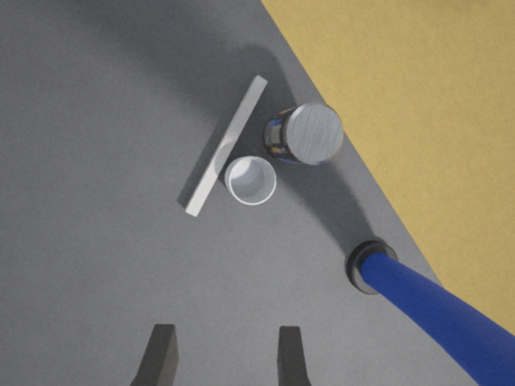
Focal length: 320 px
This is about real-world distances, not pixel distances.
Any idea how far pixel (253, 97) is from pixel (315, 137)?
12 cm.

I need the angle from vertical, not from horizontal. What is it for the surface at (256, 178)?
90°.

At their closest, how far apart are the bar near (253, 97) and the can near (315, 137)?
3 cm.

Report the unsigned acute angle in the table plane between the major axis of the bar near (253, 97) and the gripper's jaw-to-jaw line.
63°.

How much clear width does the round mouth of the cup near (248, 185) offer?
6 cm.

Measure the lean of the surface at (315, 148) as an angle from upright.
90°.

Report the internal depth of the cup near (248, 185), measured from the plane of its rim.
5 cm.

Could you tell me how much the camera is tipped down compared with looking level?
73°.

